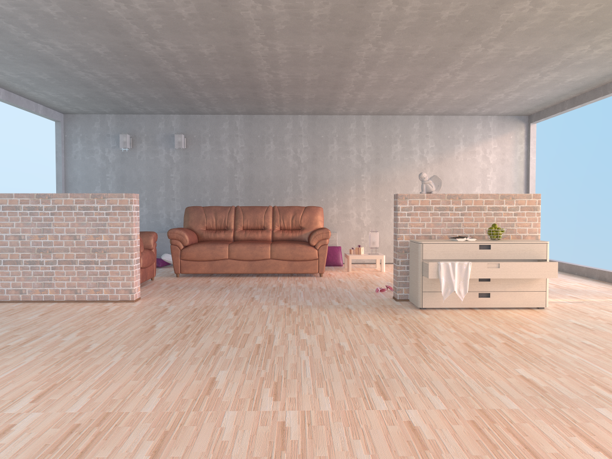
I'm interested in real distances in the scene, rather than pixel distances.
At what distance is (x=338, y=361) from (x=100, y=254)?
119 inches

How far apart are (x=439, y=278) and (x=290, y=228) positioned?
141 inches

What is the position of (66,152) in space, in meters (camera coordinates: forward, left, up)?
(8.69, 3.94, 1.26)

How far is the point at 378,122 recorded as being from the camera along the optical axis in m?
8.78

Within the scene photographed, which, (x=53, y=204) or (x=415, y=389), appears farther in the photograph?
(x=53, y=204)

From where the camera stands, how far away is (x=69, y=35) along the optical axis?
15.7ft

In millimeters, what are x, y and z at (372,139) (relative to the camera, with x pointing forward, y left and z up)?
(8790, -1105, 1492)

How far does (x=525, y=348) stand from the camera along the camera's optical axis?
3.43m

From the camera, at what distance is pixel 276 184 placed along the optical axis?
8.78 m

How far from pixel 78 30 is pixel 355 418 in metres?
4.12

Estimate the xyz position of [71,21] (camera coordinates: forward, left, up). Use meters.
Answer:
(4.42, 1.96, 1.74)

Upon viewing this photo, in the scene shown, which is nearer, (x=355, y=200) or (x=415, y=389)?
(x=415, y=389)

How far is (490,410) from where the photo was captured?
7.72 ft

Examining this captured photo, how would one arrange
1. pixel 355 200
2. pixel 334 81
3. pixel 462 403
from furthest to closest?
pixel 355 200 > pixel 334 81 > pixel 462 403

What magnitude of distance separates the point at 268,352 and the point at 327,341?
0.47 m

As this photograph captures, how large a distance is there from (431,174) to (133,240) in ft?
17.6

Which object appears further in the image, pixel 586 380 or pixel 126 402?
pixel 586 380

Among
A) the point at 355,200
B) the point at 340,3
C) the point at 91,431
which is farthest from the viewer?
the point at 355,200

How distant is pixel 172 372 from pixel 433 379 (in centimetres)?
141

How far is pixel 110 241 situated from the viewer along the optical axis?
16.8 ft

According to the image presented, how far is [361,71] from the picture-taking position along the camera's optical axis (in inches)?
237

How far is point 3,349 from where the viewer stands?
3.40 meters

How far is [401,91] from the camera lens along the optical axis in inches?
276
